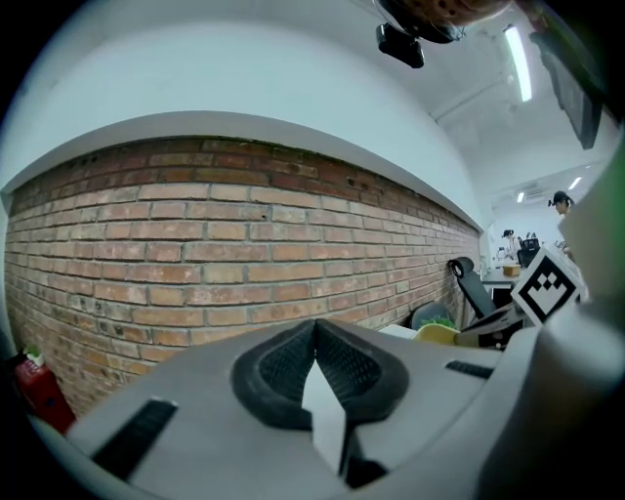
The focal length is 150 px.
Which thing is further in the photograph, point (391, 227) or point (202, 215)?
point (391, 227)

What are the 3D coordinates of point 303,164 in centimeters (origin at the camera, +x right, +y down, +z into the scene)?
(-3.7, -30.2, 48.2)

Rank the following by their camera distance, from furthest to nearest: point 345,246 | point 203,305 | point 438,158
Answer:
point 438,158, point 345,246, point 203,305

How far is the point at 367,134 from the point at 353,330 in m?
0.631

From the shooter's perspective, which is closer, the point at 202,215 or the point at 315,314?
the point at 202,215

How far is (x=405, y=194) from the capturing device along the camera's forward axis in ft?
2.402

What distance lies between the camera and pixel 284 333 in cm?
8.6

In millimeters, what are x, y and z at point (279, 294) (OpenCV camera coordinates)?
(-96, 129, 404)

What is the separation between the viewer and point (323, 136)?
38.0cm

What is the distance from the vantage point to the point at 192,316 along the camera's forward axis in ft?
0.987

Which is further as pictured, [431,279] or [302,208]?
[431,279]

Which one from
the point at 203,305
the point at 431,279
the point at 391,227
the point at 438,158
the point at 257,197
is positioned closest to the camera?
the point at 203,305

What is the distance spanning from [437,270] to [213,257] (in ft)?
3.954

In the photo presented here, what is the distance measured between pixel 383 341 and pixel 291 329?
0.190 feet

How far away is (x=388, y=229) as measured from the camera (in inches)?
24.61

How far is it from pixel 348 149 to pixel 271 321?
1.961 ft

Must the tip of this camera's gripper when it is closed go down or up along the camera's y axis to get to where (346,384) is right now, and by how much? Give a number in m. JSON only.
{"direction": "down", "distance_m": 0.030}

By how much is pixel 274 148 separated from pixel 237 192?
21.1cm

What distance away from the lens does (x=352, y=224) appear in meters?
0.539

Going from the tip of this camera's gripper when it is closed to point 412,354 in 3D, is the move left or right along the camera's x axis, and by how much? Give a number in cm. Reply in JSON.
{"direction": "right", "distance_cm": 4.1}

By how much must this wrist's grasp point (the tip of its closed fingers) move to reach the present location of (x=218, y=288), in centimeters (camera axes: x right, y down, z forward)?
(-25.7, 5.0, 22.9)

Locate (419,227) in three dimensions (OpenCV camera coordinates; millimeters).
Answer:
(622, -130, 755)

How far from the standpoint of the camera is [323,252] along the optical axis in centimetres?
47.7

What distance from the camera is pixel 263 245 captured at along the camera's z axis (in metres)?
0.401

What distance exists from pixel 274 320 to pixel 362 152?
0.618 metres

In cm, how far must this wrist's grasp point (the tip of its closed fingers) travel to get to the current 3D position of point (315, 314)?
36.5

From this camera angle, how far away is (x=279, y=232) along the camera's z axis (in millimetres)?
426
